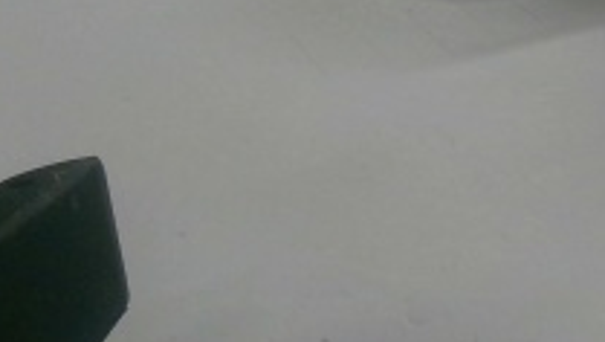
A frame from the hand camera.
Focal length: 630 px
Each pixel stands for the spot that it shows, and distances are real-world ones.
the spot at [91, 244] to the spot at [490, 30] dist - 24.9 cm
the spot at [490, 30] vs the spot at [536, 294] nearer - the spot at [536, 294]
the spot at [238, 73] range from camera - 24.9 cm
